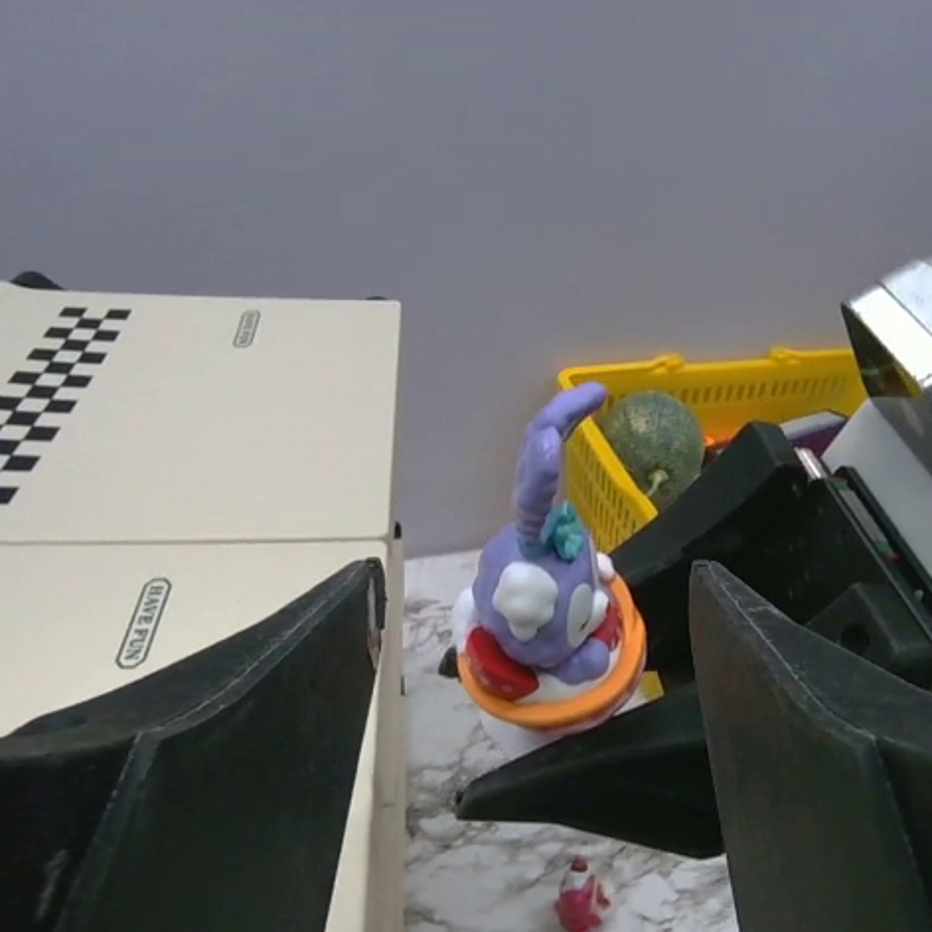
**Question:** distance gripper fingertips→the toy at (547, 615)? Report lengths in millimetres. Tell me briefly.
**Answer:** roughly 19 millimeters

